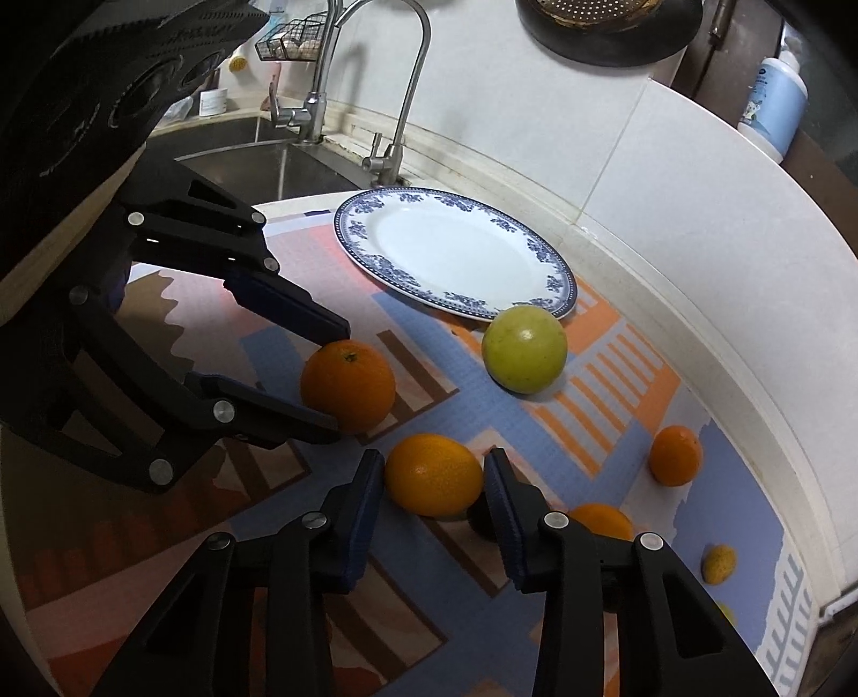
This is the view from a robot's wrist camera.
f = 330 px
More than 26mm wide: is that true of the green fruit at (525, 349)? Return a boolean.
True

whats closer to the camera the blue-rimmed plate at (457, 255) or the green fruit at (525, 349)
The green fruit.

